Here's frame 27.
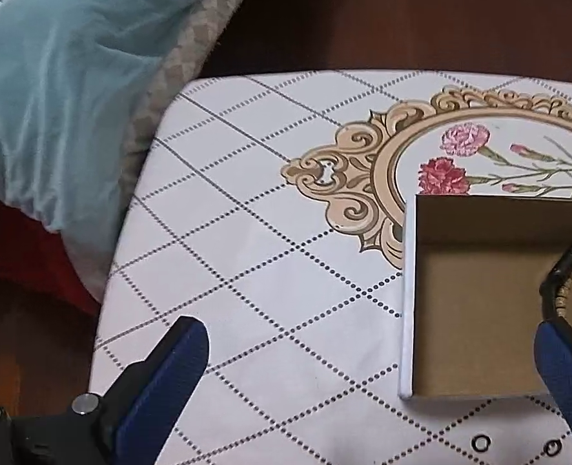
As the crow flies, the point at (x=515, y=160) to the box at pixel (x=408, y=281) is 7.2 inches.
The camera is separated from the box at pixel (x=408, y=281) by 8.0 inches.
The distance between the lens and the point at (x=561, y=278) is 8.6 inches.
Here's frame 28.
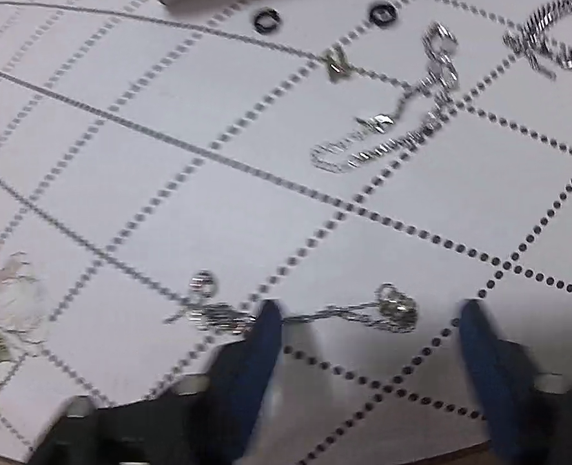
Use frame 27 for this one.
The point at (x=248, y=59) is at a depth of 43.3 inches.
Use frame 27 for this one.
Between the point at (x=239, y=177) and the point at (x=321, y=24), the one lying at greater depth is the point at (x=321, y=24).
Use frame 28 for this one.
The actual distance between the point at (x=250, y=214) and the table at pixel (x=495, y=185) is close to 3.7 inches.
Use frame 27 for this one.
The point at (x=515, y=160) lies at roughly 11.6 inches from the camera.
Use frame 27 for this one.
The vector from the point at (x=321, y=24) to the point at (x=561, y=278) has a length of 44.4 inches.
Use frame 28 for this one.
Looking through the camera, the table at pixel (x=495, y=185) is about 5.3 inches away.
